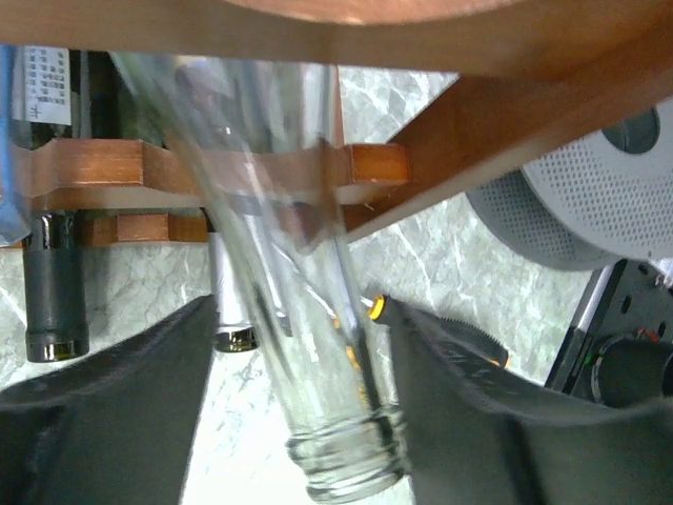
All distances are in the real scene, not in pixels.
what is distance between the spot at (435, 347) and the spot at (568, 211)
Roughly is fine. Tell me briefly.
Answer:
Roughly 233 mm.
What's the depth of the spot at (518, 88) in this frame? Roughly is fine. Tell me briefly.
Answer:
Maybe 113 mm.
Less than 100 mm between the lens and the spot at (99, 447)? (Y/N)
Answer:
Y.
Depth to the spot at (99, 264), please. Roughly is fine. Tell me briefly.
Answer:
About 271 mm.
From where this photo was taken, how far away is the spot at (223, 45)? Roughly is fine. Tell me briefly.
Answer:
Close to 75 mm.
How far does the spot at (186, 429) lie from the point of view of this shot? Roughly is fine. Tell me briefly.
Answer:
118 mm from the camera.
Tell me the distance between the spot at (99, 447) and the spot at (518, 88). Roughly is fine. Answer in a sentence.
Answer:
That's roughly 118 mm.
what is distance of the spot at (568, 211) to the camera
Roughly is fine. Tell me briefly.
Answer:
292 mm.
